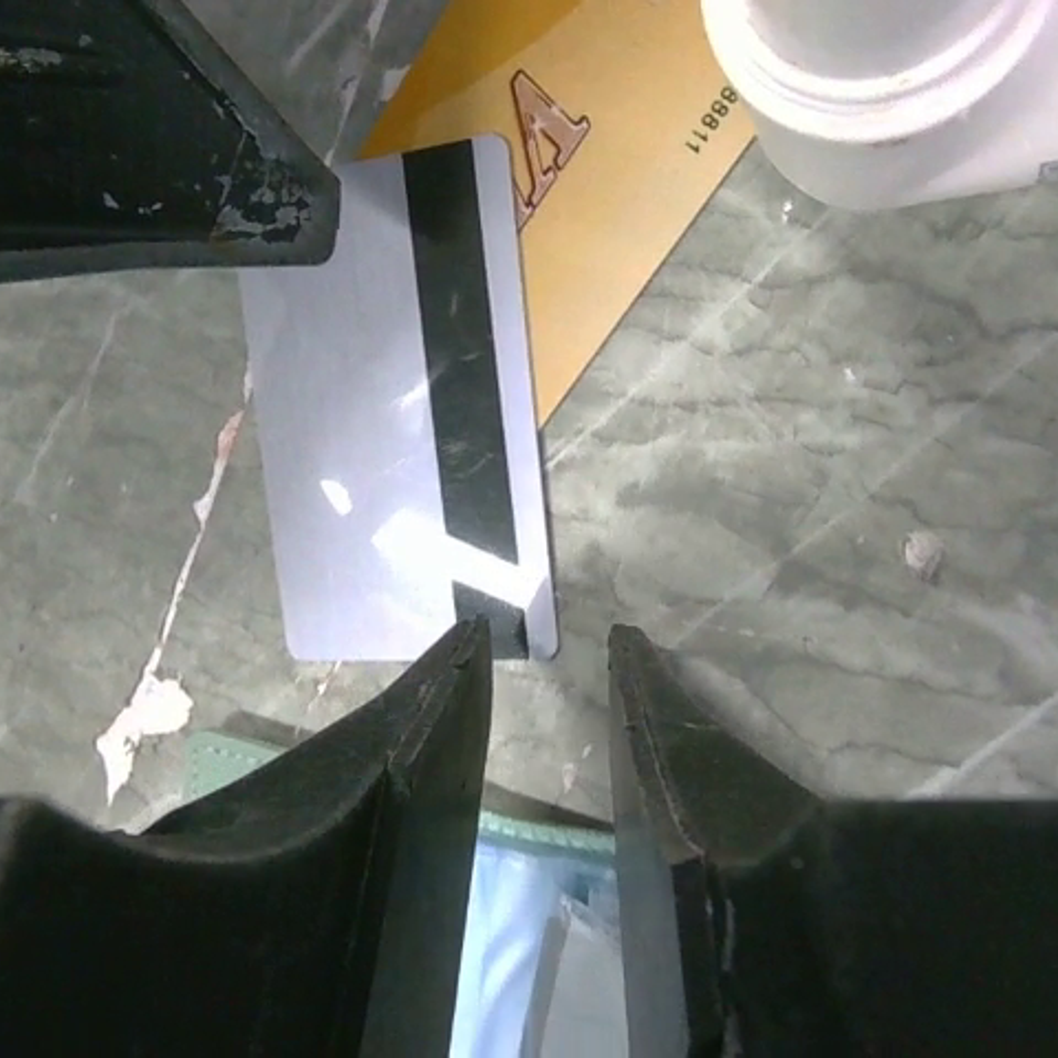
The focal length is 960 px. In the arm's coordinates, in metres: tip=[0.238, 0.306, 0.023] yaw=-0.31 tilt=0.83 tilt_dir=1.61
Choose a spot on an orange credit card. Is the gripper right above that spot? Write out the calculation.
Orange credit card: at (587, 78)
Going straight down, the gripper lands at: (570, 630)
Gap right in the picture ≈ 0.004 m
Gap up in the picture ≈ 0.087 m
Picture right, in the arm's axes = (cos(yaw), sin(yaw)) = (cos(-0.31), sin(-0.31)) = (0.952, -0.305)
Picture up, in the arm's axes = (-sin(yaw), cos(yaw)) = (0.305, 0.952)
Move = gap right × picture right + gap up × picture up = 0.004 × (0.952, -0.305) + 0.087 × (0.305, 0.952) = (0.030, 0.082) m
Goal = tip + move = (0.238, 0.306) + (0.030, 0.082) = (0.268, 0.388) m
Length of the move = √(0.030² + 0.082²) = 0.087 m
Lined up (within 0.02 m)? 0.087 ≥ 0.02, so no
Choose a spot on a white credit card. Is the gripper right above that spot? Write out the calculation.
White credit card: at (386, 329)
Going straight down, the gripper lands at: (570, 630)
Gap right in the picture ≈ -0.033 m
Gap up in the picture ≈ 0.050 m
Picture right, in the arm's axes = (cos(yaw), sin(yaw)) = (cos(-0.31), sin(-0.31)) = (0.952, -0.305)
Picture up, in the arm's axes = (-sin(yaw), cos(yaw)) = (0.305, 0.952)
Move = gap right × picture right + gap up × picture up = -0.033 × (0.952, -0.305) + 0.050 × (0.305, 0.952) = (-0.016, 0.058) m
Goal = tip + move = (0.238, 0.306) + (-0.016, 0.058) = (0.222, 0.364) m
Length of the move = √((-0.016)² + 0.058²) = 0.060 m
Lined up (within 0.02 m)? 0.060 ≥ 0.02, so no
